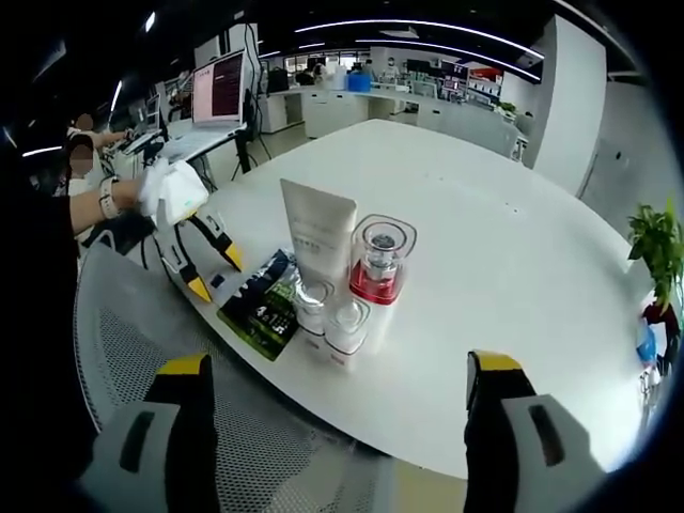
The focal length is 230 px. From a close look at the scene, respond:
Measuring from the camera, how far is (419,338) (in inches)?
9.87

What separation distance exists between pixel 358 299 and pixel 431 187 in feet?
1.47

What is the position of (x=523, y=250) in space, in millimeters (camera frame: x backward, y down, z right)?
(-353, -10, 375)

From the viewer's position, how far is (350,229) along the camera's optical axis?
0.14 meters

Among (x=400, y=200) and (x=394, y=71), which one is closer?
(x=400, y=200)

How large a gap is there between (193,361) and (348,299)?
108mm

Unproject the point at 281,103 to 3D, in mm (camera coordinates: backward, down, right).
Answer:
(-2960, -2480, -965)

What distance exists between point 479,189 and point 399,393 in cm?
55.1

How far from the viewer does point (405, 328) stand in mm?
261

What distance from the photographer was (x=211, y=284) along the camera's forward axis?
0.31 m

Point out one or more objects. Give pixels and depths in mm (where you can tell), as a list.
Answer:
- potted plant (654,257)
- white tabletop (502,267): 324 mm
- monitor (217,91): 467 mm

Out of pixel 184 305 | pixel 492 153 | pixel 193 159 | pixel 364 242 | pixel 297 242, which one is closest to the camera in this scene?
pixel 364 242

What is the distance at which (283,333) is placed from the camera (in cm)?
25.6

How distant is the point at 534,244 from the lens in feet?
1.21

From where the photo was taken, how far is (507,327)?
9.72 inches

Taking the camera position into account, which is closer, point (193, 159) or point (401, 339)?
point (401, 339)

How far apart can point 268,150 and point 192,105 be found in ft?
7.62

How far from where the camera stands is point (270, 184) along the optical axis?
1.693ft
